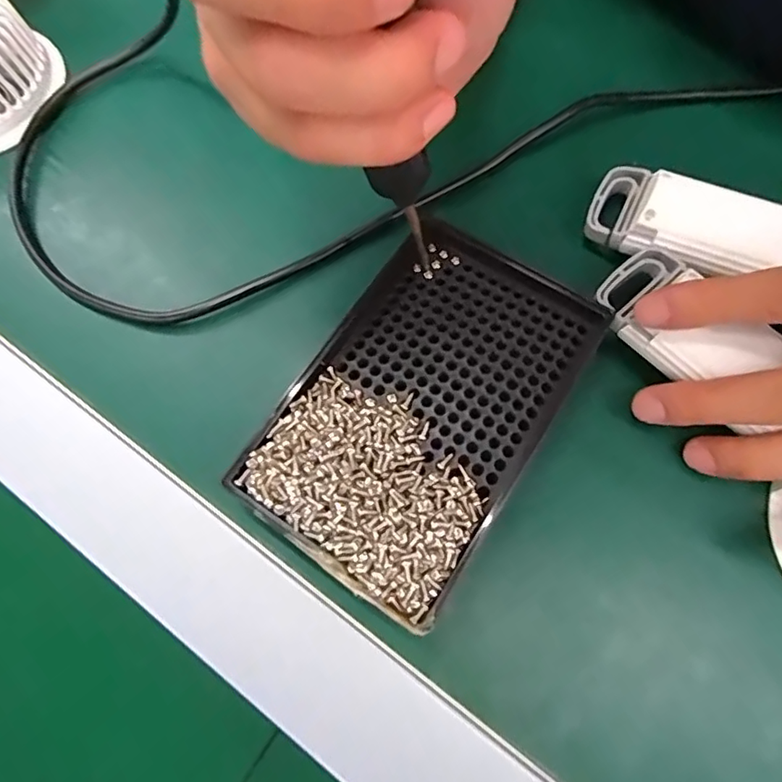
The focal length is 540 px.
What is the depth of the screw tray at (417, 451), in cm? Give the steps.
Opposite edges: (506, 255), (320, 567)
Actual size ≈ 14.4 cm
Size in pixels = √((506 - 320)² + (567 - 255)²) = 363 px
Distance = focal length × actual size / size in pixels = 540 × 14.4 / 363 = 21.4 cm
